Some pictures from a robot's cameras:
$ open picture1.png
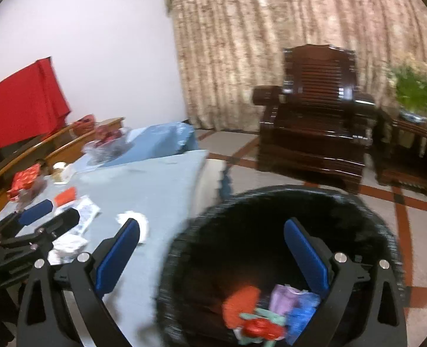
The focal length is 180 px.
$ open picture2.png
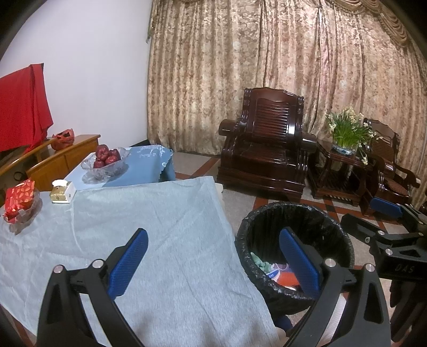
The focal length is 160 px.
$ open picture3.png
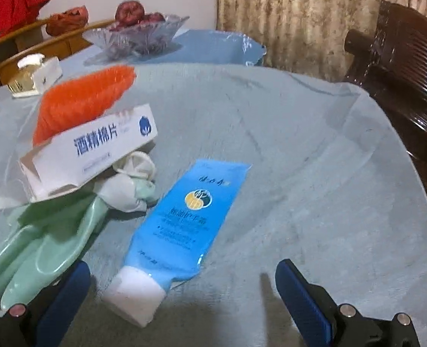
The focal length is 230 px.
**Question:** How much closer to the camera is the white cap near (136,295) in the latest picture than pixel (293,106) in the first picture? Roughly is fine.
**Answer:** 1.3 meters

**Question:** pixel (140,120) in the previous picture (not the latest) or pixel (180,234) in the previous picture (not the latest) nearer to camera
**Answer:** Pixel (180,234) in the previous picture (not the latest)

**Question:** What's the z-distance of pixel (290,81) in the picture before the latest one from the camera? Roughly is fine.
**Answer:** 1.5 meters

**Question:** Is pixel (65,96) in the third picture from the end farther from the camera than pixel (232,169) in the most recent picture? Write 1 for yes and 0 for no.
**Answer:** 1

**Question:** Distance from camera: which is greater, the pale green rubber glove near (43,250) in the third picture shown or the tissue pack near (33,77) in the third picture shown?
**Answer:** The tissue pack

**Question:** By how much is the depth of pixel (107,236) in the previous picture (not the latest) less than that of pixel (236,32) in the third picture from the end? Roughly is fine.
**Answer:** 1.2 meters

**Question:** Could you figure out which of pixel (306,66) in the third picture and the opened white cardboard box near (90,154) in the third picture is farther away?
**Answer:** Pixel (306,66) in the third picture

